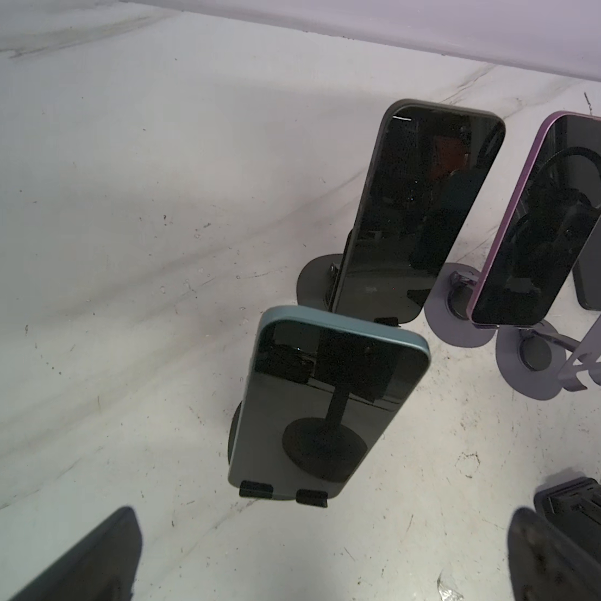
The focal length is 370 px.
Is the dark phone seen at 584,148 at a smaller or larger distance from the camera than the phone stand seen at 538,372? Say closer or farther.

closer

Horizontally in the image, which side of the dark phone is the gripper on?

left

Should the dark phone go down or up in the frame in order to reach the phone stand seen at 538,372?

down

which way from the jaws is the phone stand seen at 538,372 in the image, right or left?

right

